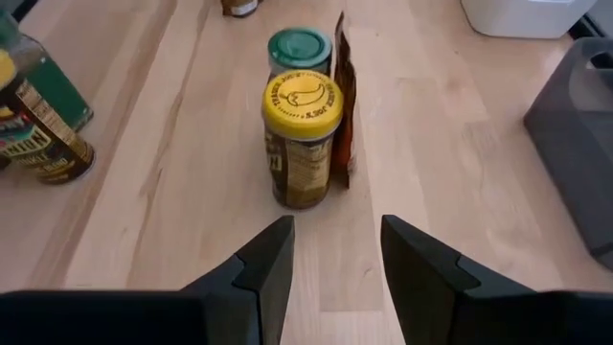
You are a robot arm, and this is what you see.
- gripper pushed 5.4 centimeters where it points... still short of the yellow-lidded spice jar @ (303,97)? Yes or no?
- yes
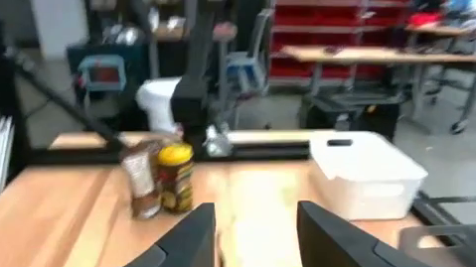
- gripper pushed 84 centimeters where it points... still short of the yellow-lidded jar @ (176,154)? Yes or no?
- no
